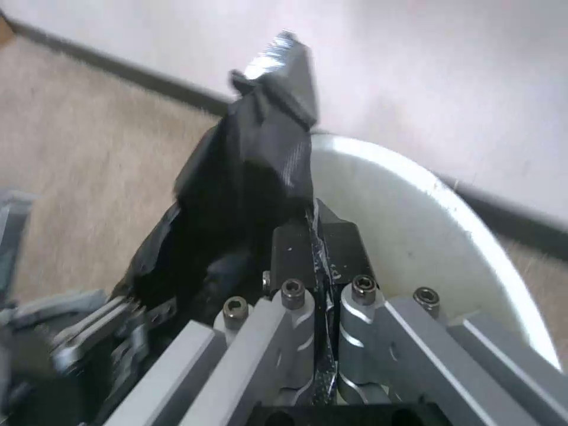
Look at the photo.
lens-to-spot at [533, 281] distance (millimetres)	411
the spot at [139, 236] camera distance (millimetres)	569
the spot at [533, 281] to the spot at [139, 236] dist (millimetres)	673
